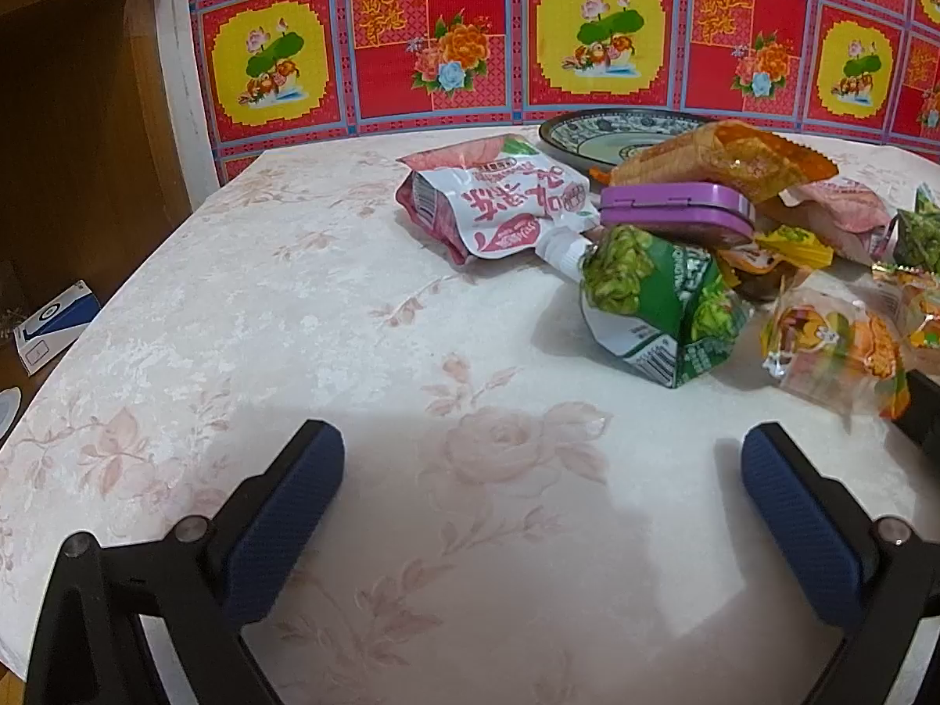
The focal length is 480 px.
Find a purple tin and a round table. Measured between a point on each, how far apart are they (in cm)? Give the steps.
Purple tin: at (674, 210), depth ≈ 16.1 cm
Round table: at (325, 320), depth ≈ 16.0 cm
Difference in the image plane ≈ 13.0 cm
Depth difference = 16.1 - 16.0 = 0.1 cm
Distance = √(difference in the image plane² + depth difference²) = √(13.0² + 0.1²) = 13.0 cm
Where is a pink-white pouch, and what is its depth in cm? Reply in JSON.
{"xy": [497, 210], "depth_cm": 18.0}
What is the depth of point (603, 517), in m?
0.100
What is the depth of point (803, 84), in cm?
40.6
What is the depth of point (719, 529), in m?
0.095
